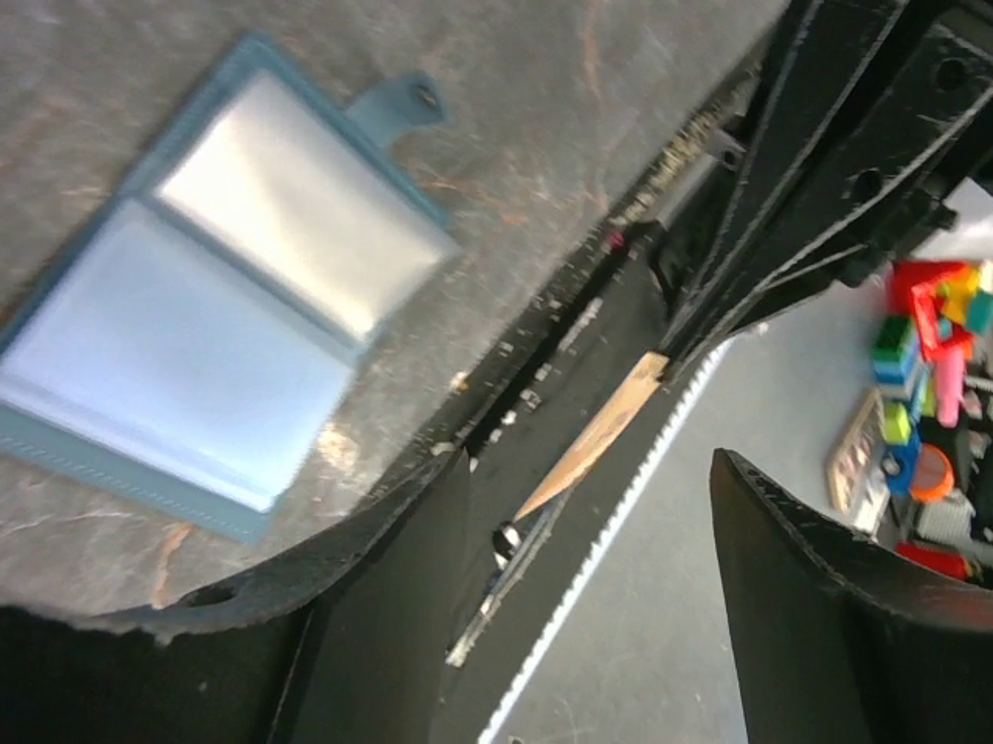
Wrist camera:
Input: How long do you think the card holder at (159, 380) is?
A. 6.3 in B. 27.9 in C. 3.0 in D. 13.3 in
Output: A.
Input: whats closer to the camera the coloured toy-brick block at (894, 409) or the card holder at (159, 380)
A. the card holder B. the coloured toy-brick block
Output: A.
